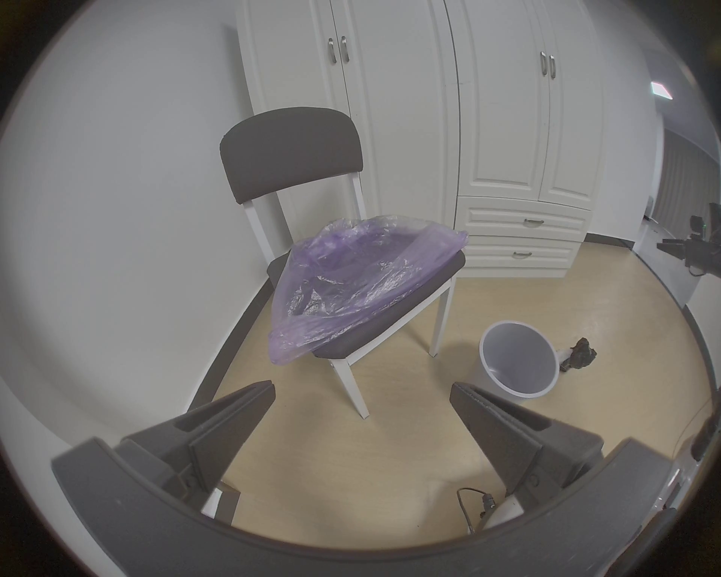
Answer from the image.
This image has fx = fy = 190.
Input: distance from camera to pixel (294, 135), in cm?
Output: 39.6 cm
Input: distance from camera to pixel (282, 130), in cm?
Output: 37.4 cm
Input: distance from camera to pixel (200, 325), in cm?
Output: 63.1 cm
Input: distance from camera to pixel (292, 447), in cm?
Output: 49.1 cm
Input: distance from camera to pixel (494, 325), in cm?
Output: 46.7 cm
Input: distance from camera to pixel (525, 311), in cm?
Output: 73.9 cm
